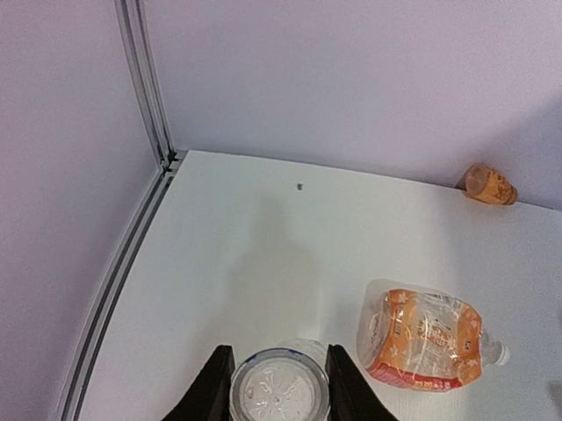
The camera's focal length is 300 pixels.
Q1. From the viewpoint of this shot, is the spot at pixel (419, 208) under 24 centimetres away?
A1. No

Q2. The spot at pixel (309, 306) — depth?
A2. Roughly 36.5 centimetres

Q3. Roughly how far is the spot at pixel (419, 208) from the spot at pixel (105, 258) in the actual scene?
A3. Roughly 52.8 centimetres

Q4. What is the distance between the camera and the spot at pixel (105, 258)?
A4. Roughly 42.3 centimetres

